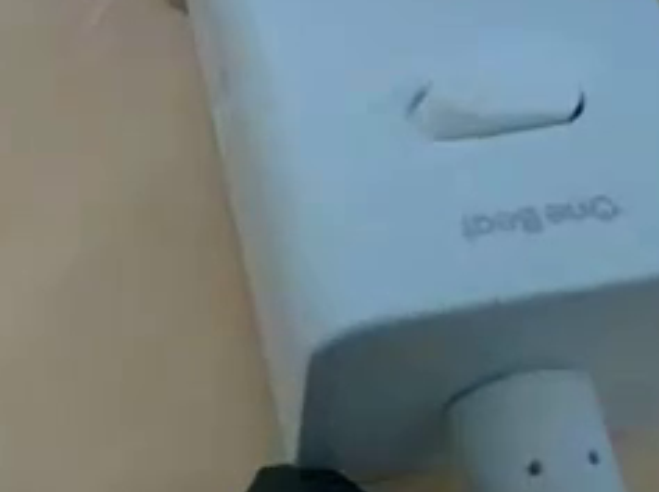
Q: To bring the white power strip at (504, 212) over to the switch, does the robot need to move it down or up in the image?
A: up
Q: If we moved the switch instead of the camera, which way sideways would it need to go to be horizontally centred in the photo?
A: left
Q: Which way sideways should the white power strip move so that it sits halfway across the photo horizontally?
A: left
